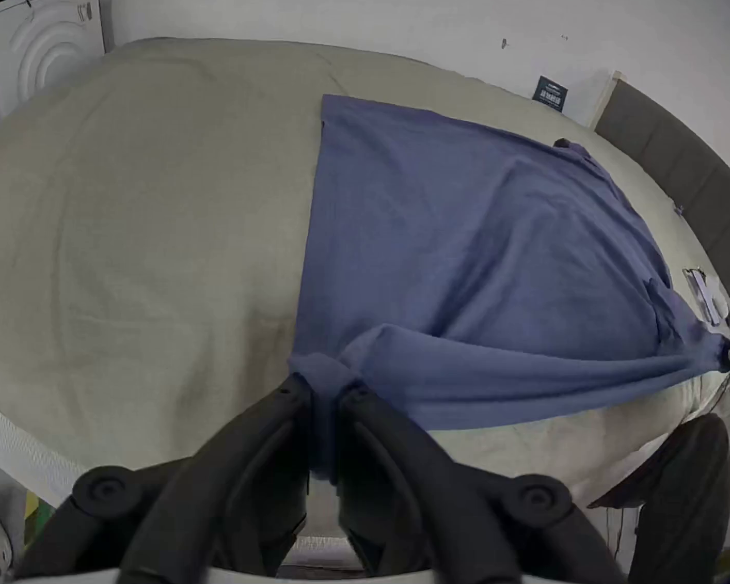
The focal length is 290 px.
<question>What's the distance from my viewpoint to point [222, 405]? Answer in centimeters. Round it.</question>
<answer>15cm, roughly.</answer>
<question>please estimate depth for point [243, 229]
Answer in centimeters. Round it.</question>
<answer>It's roughly 21cm from the lens.</answer>
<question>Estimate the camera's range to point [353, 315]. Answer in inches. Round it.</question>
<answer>Around 8in.</answer>
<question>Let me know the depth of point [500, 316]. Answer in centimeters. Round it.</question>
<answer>Somewhere near 22cm.</answer>
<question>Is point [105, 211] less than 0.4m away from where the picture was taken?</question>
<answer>Yes</answer>
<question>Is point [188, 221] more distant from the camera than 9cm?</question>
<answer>Yes</answer>
